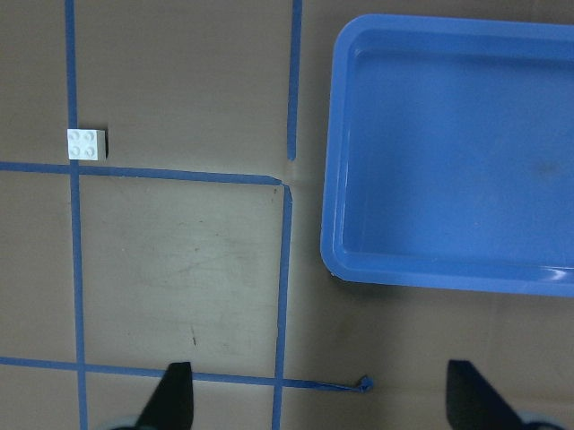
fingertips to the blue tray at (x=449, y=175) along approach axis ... 30.1 cm
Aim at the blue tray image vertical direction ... Up
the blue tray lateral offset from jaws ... Right by 15.9 cm
